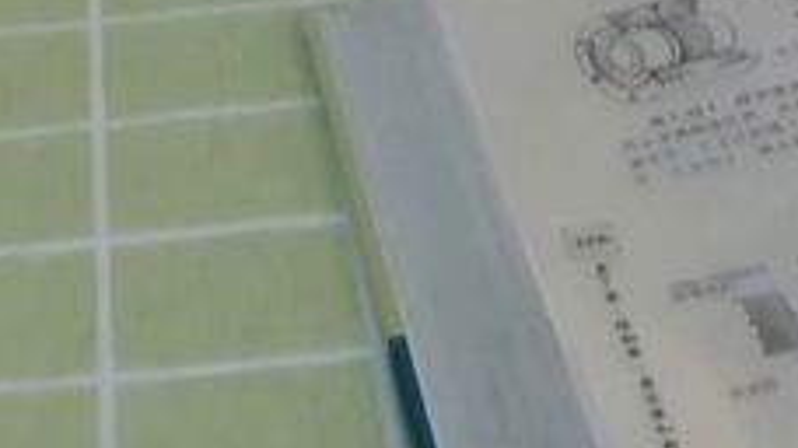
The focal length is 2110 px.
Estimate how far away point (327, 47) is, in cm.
46.8
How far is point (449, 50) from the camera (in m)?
0.438
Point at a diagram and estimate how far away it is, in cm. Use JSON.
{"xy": [642, 47], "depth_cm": 42.5}
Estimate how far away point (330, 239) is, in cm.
41.5
